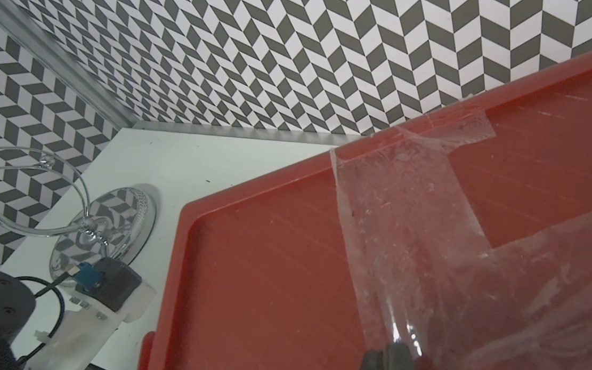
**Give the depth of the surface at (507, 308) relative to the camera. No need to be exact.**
4 in.

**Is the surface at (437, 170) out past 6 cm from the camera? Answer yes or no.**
Yes.

